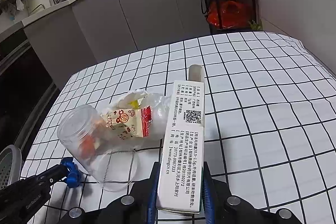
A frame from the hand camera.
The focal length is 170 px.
What's the camera's distance to the cardboard box near [183, 145]?
(1) 52 millimeters (2) 107 millimeters
2

How far should the jaws open to grab the cardboard box near [183, 145]?
(1) 5 millimeters (2) 2 millimeters (3) 12 millimeters (4) 25 millimeters
4

